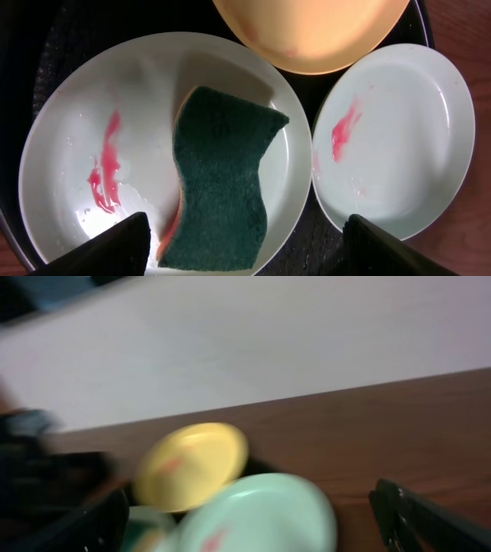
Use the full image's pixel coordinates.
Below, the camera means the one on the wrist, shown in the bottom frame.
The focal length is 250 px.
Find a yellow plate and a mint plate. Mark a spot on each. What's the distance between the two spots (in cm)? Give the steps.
Yellow plate: pixel (192, 464), depth: about 43.5 cm
Mint plate: pixel (264, 510), depth: about 30.9 cm
Offset across the image: about 12.0 cm
Depth offset = 43.5 - 30.9 = 12.6 cm
Total distance = sqrt(offset across the image^2 + depth offset^2) = sqrt(12.0^2 + 12.6^2) = 17.4 cm
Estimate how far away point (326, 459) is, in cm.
39.5
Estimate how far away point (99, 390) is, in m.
0.75
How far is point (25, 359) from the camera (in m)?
0.76
